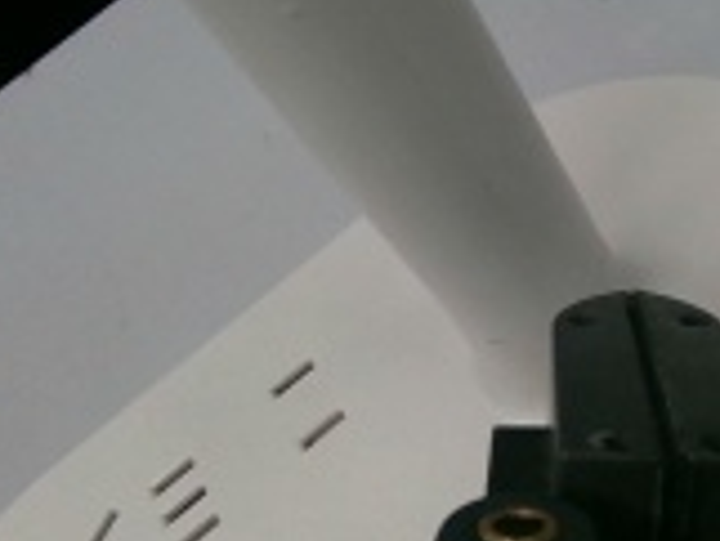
Can you tell how far the stem at (x=306, y=11) is from the camera? [metres] Roughly is fine.
0.09

distance pixel (x=225, y=243) and the stem at (x=306, y=11)
[metres] Roughly is fine.
0.16

Is the distance from the camera to pixel (x=315, y=91) greater than the distance to pixel (x=42, y=225)? Reply YES or NO.
NO

What distance is there between pixel (x=476, y=154) and pixel (x=695, y=342)? [metres] Roughly is fine.
0.03

In this picture, how far from the camera is pixel (x=476, y=154)? [metres] Roughly is fine.
0.10

Guess how far pixel (x=225, y=243) is from the lens. [metres] Roughly is fine.
0.25

how far past pixel (x=695, y=342) is pixel (x=87, y=502), depth-wise
[metres] Roughly is fine.
0.08

What's the depth of pixel (x=248, y=257) in this frame? [metres] Roughly is fine.
0.24

